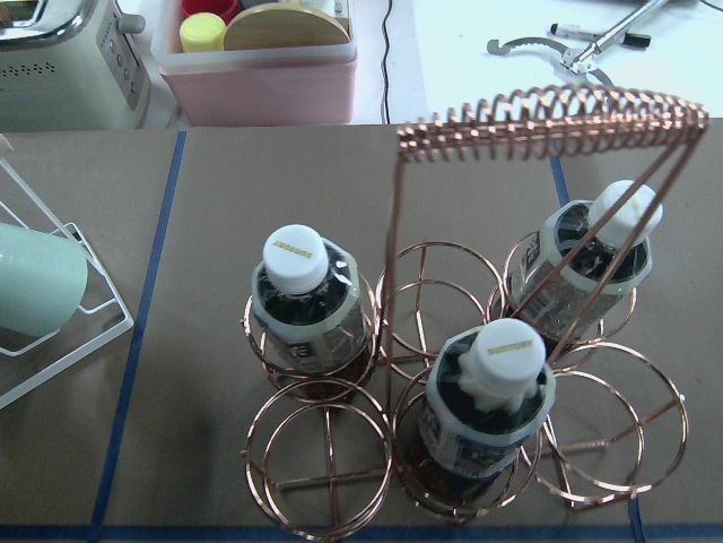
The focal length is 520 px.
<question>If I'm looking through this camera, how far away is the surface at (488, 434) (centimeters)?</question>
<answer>Estimated at 25 cm.</answer>
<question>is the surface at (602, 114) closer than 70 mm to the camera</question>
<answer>nope</answer>
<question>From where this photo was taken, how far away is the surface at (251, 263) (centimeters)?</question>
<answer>I'd estimate 50 cm.</answer>
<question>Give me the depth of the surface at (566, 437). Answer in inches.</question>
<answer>Approximately 16 in.</answer>
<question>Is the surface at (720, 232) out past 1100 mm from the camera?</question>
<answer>nope</answer>
